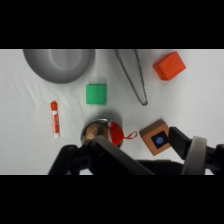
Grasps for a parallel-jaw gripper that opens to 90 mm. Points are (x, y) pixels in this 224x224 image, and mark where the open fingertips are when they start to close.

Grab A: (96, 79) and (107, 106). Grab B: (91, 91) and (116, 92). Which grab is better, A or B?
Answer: A

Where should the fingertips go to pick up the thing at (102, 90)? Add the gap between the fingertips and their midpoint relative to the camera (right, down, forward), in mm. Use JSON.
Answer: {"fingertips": [[84, 93], [109, 94]], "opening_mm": 77, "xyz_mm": [-47, -60, 376]}

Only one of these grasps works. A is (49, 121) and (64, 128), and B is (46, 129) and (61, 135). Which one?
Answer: A

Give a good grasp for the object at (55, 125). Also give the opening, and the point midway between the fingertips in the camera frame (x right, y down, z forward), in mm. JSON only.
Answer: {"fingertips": [[50, 119], [61, 119]], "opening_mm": 37, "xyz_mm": [-192, 22, 414]}

